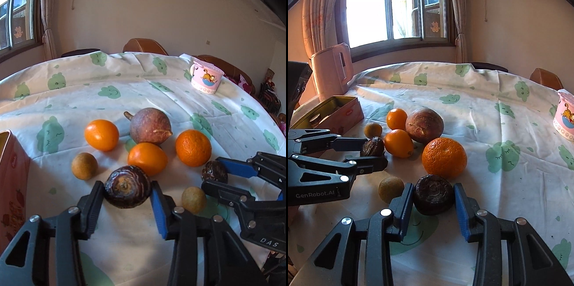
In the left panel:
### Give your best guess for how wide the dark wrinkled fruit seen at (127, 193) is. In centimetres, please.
3.8 centimetres

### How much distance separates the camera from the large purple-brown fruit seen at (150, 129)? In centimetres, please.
Its depth is about 13.1 centimetres.

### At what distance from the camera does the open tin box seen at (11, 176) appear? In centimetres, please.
9.2 centimetres from the camera.

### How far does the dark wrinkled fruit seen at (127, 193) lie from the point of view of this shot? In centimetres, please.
It's roughly 10.3 centimetres from the lens.

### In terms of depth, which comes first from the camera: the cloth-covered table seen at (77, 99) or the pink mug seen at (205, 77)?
It looks like the cloth-covered table is nearer.

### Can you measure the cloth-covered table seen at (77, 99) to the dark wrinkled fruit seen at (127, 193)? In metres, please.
Approximately 0.207 metres.

